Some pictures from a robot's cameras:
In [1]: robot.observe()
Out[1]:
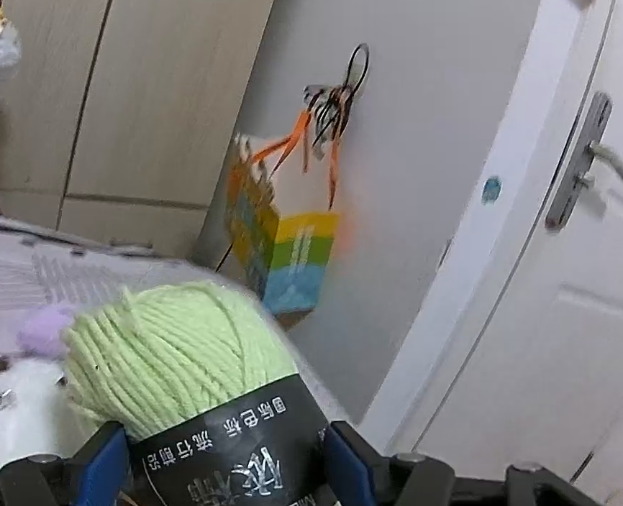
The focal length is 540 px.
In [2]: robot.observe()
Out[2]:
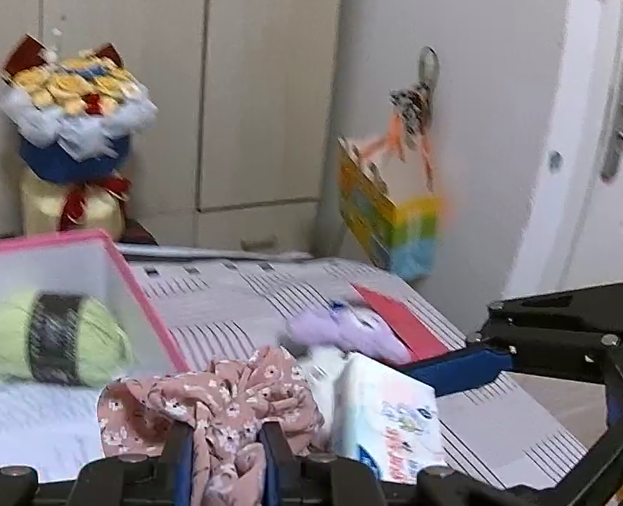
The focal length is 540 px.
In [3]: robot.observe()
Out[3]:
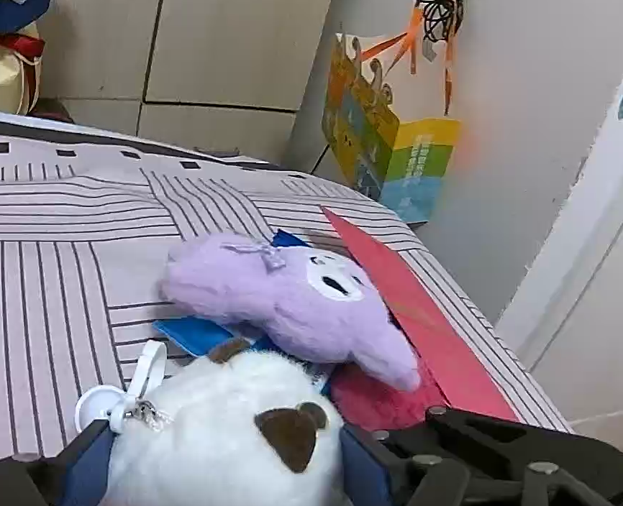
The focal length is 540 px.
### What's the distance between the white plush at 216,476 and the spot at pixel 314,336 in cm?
9.5

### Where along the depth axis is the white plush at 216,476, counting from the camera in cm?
12.2

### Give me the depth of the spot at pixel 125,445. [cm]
12.8

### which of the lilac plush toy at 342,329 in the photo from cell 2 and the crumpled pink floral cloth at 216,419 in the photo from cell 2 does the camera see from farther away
lilac plush toy

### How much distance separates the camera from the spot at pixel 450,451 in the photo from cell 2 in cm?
43.9

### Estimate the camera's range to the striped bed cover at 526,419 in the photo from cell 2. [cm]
49.6

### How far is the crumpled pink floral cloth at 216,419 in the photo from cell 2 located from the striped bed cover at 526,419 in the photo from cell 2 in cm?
45.0

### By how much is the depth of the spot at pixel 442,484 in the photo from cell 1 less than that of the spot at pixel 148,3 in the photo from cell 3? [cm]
74.4

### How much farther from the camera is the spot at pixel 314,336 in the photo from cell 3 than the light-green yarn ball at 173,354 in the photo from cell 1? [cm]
6.3

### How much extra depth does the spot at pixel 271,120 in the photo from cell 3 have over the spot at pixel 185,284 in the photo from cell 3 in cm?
90.9

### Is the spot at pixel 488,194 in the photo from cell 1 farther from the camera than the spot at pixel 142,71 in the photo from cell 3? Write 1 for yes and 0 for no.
0

